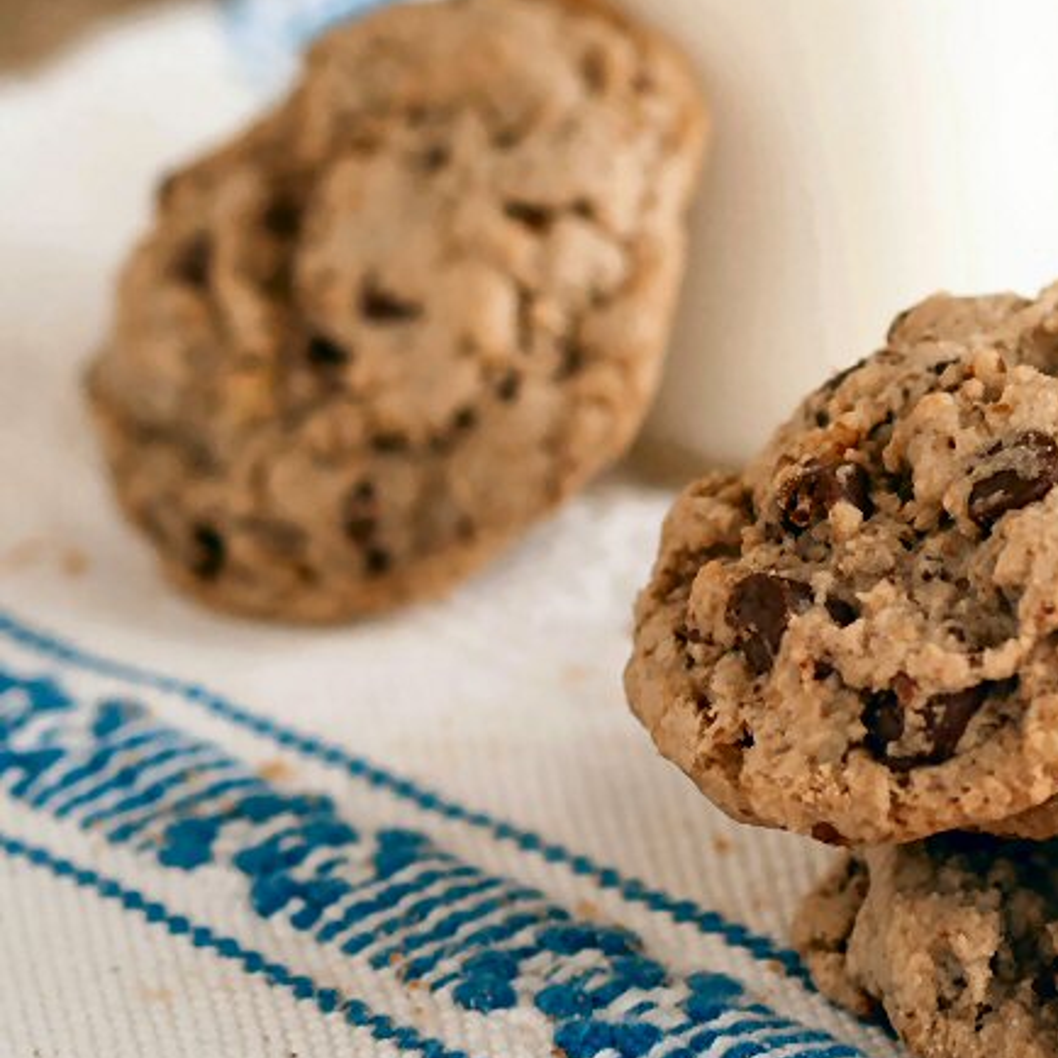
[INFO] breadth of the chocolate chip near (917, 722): 0.3 in.
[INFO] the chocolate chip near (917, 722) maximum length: 0.5 in.
